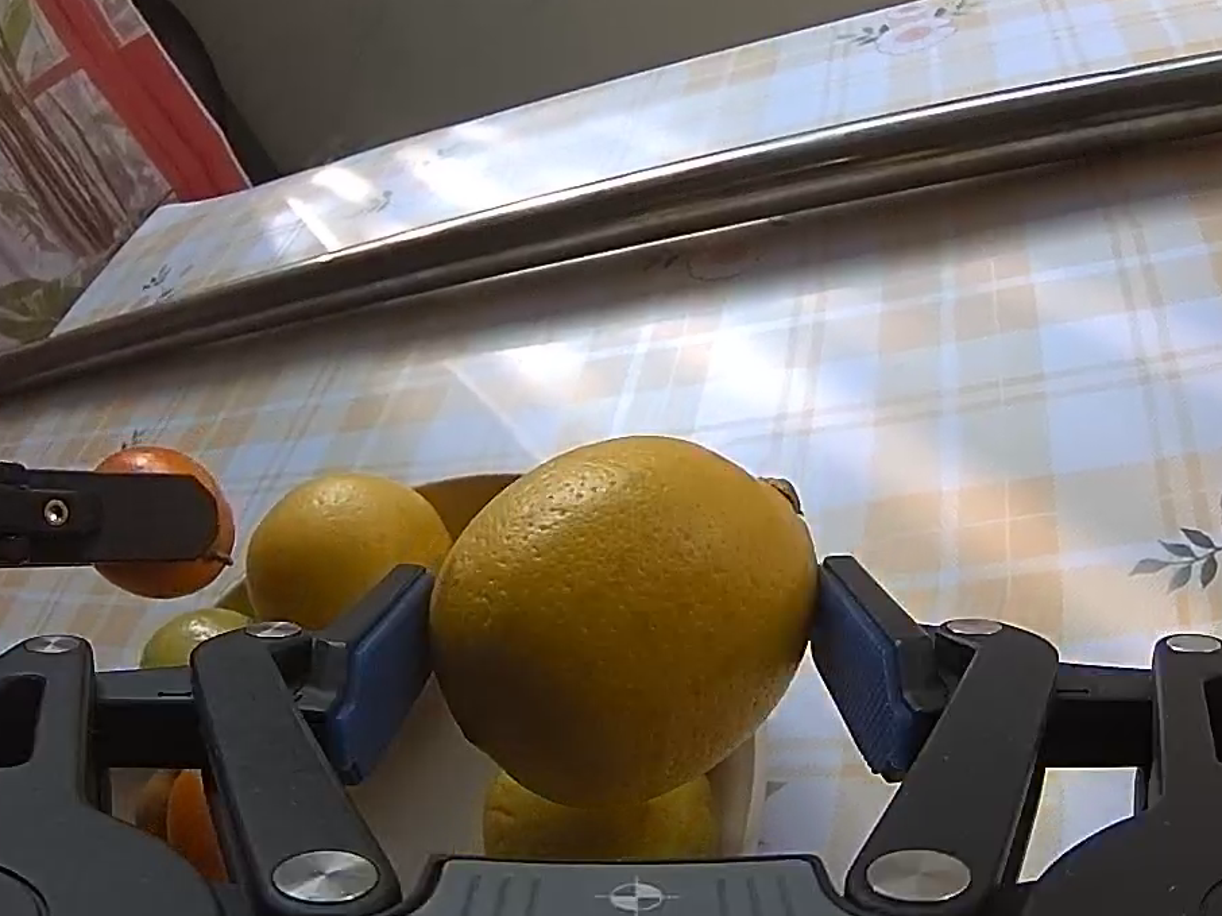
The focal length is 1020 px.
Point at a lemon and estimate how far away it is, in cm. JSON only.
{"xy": [625, 618], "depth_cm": 11.1}
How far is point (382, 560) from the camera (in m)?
0.265
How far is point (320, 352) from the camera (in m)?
0.456
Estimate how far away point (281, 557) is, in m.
0.268
